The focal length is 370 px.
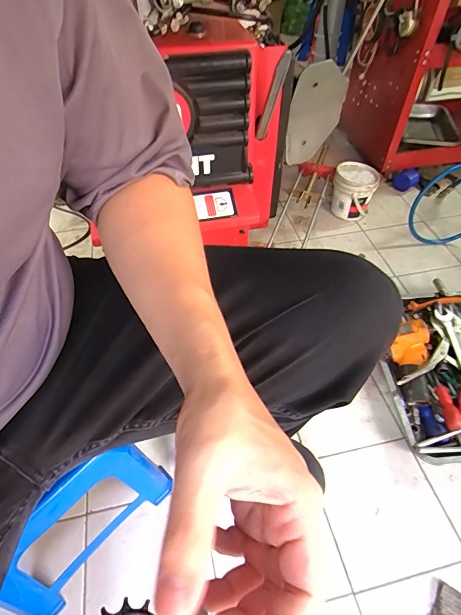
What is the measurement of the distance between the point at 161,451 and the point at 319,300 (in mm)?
508

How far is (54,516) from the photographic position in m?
0.441

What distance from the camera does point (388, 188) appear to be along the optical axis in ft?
4.018

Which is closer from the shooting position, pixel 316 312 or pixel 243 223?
pixel 316 312

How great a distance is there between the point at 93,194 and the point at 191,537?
260 millimetres

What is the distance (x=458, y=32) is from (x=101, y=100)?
1.058 m

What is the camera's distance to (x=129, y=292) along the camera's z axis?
29.5 centimetres

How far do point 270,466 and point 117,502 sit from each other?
1.881 feet

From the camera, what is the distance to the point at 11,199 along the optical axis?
190mm

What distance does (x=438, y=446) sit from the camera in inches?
25.71

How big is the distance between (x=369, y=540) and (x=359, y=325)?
18.97 inches

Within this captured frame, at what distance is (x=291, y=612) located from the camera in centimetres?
15.2

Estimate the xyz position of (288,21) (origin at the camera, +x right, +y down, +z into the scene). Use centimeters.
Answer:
(34.2, -168.6, 216.0)

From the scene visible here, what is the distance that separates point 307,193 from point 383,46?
49.2cm

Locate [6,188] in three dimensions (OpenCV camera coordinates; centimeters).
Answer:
(-11.3, -6.0, 18.5)

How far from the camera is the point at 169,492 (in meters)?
0.646

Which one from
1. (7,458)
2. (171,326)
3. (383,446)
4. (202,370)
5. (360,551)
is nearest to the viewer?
(202,370)

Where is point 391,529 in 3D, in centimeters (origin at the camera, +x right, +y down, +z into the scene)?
(26.9, 37.0, 60.9)

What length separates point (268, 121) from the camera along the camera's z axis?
2.561ft

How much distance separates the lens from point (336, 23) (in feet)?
3.747

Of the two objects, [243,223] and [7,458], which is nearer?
[7,458]

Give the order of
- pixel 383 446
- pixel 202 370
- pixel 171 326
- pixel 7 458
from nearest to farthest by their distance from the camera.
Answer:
1. pixel 202 370
2. pixel 171 326
3. pixel 7 458
4. pixel 383 446

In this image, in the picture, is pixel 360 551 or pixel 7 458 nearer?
pixel 7 458
